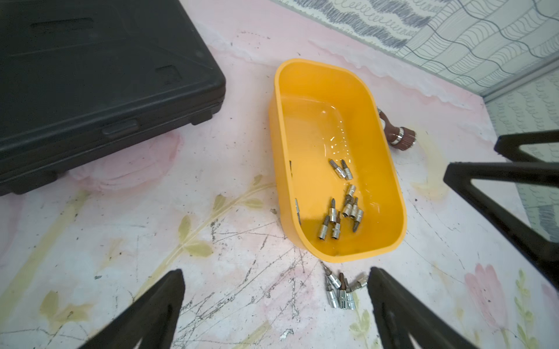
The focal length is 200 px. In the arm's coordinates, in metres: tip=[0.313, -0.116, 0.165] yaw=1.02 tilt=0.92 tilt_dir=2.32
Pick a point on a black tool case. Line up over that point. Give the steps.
Black tool case: pixel (111, 74)
Where the gripper would land: (232, 268)
Gap right in the picture: about -0.131 m
Gap up in the picture: about 0.152 m
Picture right, in the arm's axes = (cos(yaw), sin(yaw)) = (cos(1.02), sin(1.02)) = (0.523, 0.852)
Picture up, in the arm's axes = (-sin(yaw), cos(yaw)) = (-0.852, 0.523)
Move = gap right * picture right + gap up * picture up = -0.131 * (0.523, 0.852) + 0.152 * (-0.852, 0.523) = (-0.198, -0.032) m
New position = tip + move = (0.313, -0.116) + (-0.198, -0.032) = (0.115, -0.148) m
Length of the move = sqrt((-0.198)^2 + (-0.032)^2) = 0.201 m
Lined up before moving (within 0.02 m)? 0.201 >= 0.02, so no
